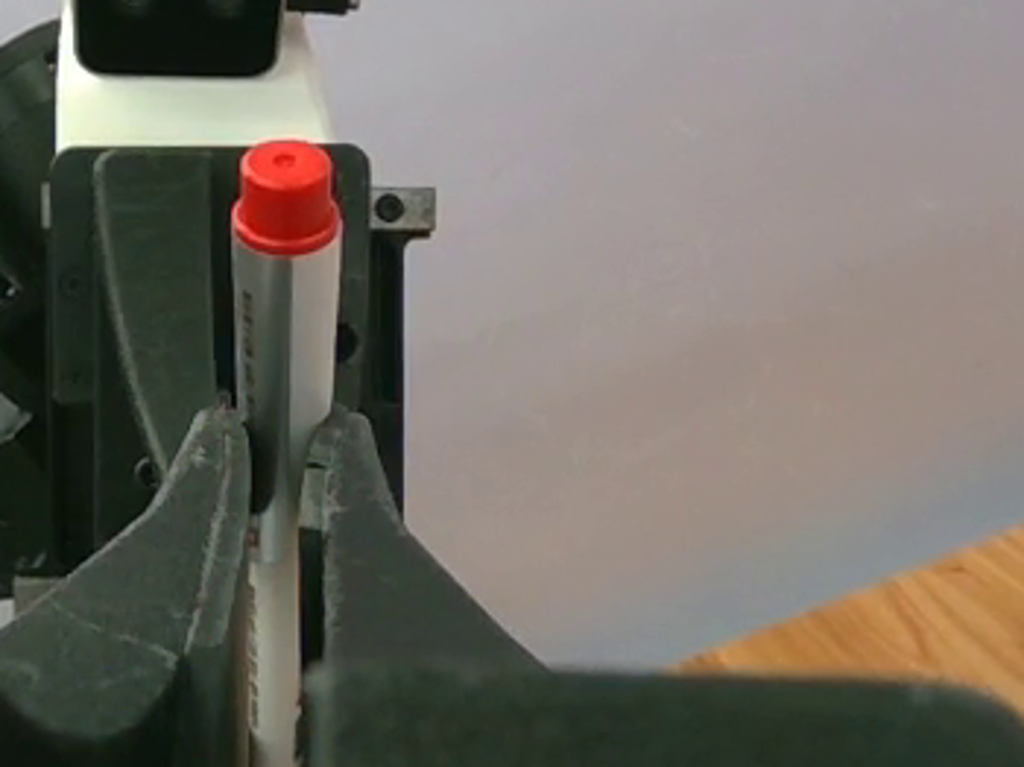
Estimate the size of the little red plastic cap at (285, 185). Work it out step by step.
Actual size ≈ 1.1 cm
Opposite edges: (285, 141), (285, 256)
Size in the image = 256 − 141 = 115 px
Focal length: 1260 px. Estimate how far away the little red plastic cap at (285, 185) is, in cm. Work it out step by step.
Distance = focal length × actual size / size in the image = 1260 × 1.1 / 115 = 12.1 cm
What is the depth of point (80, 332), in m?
0.24
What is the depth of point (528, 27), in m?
0.74
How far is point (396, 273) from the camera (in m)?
0.25
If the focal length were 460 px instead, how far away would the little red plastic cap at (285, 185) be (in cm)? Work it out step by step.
Distance = focal length × actual size / size in the image = 460 × 1.1 / 115 = 4.4 cm
